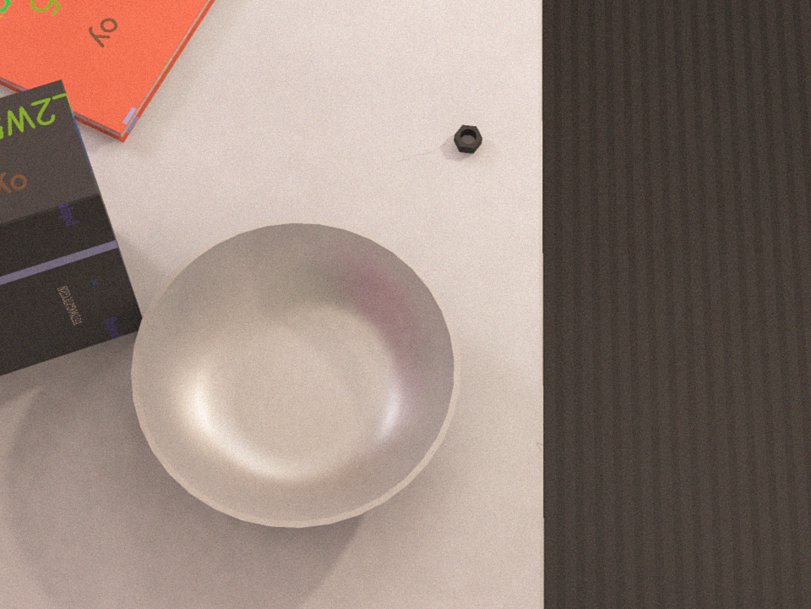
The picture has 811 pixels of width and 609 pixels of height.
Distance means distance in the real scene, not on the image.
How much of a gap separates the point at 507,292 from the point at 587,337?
0.70 m

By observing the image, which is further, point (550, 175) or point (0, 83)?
point (550, 175)

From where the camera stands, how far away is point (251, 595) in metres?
0.77

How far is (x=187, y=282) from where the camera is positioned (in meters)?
0.80

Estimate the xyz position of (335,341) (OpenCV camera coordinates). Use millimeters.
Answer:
(-34, 18, 817)

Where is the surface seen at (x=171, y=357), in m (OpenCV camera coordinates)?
(-0.112, 0.025, 0.795)

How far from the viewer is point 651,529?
145.3 centimetres

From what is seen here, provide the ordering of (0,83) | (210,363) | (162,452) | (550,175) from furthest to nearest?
1. (550,175)
2. (0,83)
3. (210,363)
4. (162,452)

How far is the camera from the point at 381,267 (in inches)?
31.75

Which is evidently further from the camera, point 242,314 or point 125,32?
point 125,32

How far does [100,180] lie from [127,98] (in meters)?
0.04

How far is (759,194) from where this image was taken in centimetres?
157.7

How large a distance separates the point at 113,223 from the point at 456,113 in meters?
0.19

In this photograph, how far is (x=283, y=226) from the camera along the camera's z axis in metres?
0.80

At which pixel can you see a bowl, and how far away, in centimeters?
[296, 372], 81.1 centimeters

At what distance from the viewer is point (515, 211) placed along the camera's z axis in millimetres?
850

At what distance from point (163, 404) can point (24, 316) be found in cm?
7.7

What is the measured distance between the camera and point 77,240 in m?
0.71
